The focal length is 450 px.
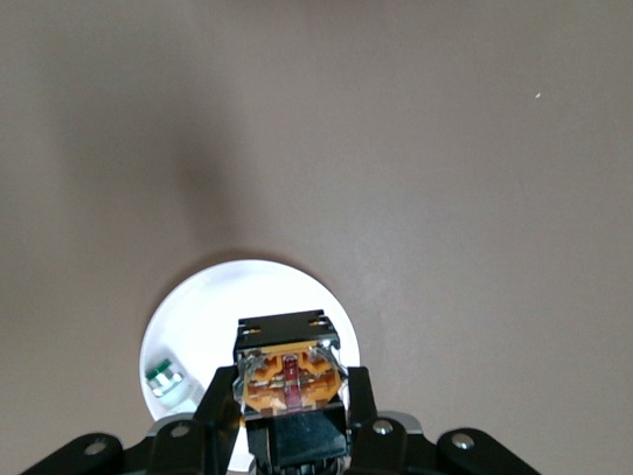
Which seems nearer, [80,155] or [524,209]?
[80,155]

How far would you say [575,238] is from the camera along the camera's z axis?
41.3 cm

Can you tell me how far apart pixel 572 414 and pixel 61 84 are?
544mm

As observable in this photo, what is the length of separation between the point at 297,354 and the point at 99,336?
0.307 metres

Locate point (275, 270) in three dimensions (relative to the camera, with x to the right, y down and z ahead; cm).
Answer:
(-3.5, 2.7, 38.3)

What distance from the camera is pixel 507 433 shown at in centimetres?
42.5

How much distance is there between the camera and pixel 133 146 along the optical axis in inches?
14.81

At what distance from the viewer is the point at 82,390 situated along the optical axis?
0.392m

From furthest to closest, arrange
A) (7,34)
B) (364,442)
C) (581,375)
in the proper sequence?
(581,375), (7,34), (364,442)

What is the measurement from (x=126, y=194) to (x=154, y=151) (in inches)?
1.70

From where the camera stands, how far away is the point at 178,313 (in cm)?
38.3

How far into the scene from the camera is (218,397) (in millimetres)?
138

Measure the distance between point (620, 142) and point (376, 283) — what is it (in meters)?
0.261

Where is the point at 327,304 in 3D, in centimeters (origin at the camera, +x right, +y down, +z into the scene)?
(1.0, 5.7, 39.1)

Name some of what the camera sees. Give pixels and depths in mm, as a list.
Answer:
- plate (252, 293): 390 mm
- switch (291, 378): 143 mm

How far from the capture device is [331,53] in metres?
0.382

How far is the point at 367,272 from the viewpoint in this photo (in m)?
0.401

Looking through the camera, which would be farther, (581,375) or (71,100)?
(581,375)
